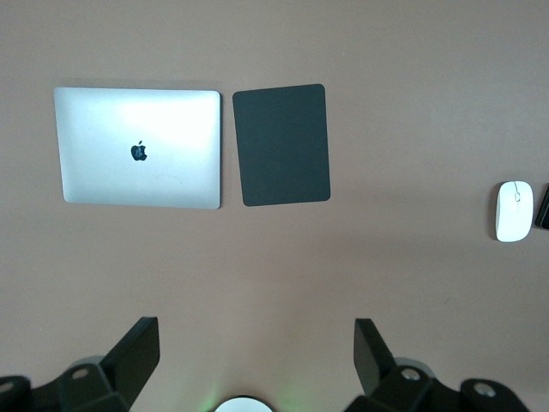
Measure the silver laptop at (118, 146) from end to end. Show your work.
Actual size ≈ 30.6 cm
Endpoints: (59, 145), (220, 150)
Size in pixels = √((220 − 59)² + (150 − 145)²) = 161 px
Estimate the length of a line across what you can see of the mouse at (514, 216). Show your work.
Actual size ≈ 10.9 cm
Endpoints: (514, 181), (514, 240)
Size in pixels = 240 − 181 = 59 px
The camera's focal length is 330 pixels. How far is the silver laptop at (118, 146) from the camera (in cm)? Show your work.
Distance = focal length × actual size ÷ size in pixels = 330 × 30.6 ÷ 161 = 62.7 cm
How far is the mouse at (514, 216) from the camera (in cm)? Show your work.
Distance = focal length × actual size ÷ size in pixels = 330 × 10.9 ÷ 59 = 61.0 cm
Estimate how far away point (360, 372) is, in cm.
13.6
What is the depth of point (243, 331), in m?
0.684
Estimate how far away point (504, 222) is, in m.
0.594
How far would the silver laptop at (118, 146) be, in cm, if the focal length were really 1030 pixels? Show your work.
Distance = focal length × actual size ÷ size in pixels = 1030 × 30.6 ÷ 161 = 195.8 cm
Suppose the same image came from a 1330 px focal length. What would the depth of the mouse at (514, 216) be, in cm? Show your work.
Distance = focal length × actual size ÷ size in pixels = 1330 × 10.9 ÷ 59 = 245.7 cm
